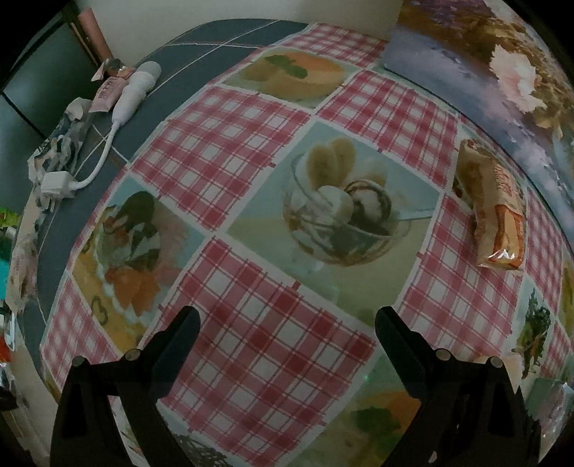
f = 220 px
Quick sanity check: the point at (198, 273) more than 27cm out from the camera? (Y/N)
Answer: N
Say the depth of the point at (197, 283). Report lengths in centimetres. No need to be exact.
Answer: Estimated at 13cm.
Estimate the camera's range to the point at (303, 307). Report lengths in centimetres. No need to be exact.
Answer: It's roughly 12cm from the lens.
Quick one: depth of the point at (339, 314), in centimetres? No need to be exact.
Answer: 12cm or so.
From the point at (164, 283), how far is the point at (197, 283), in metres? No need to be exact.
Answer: Somewhere around 0.03m.
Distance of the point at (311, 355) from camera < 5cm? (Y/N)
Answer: N
